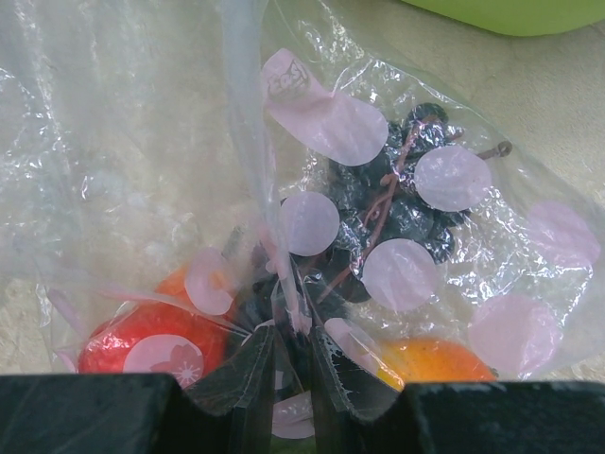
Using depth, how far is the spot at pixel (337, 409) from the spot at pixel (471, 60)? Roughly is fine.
20 cm

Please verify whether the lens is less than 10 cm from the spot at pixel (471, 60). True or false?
false

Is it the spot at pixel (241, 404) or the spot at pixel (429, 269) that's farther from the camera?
the spot at pixel (429, 269)

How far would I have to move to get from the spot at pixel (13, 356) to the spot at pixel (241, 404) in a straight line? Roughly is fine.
18 cm

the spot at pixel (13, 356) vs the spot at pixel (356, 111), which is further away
the spot at pixel (13, 356)

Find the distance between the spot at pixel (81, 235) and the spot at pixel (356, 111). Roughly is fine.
14 cm

